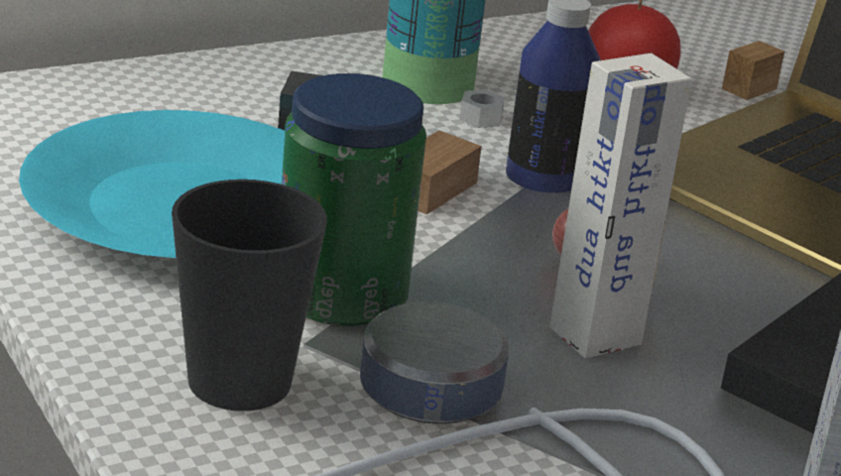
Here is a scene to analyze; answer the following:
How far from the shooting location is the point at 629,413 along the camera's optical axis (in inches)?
39.51

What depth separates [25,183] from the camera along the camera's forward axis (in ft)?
3.753

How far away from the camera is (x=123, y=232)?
3.737 feet

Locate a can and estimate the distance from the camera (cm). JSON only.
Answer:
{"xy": [433, 362], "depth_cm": 97.7}

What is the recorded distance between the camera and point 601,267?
3.379 feet

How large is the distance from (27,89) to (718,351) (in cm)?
57.6

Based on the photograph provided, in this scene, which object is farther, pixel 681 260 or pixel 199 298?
pixel 681 260

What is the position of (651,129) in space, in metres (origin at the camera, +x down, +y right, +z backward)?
(-0.063, 0.133, -0.997)

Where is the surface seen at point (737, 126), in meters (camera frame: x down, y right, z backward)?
(-0.088, 0.251, -1.364)

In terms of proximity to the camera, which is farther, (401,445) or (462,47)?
(462,47)

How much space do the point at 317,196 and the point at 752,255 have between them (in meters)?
0.345

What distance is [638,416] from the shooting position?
100.2 cm

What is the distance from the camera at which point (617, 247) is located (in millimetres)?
1029

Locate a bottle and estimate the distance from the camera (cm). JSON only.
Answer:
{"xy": [551, 99], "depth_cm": 122.0}

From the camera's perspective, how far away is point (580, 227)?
3.416 ft

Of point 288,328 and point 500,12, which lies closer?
point 288,328

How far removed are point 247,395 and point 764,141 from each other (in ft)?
1.781

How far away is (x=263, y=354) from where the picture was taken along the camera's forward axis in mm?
961
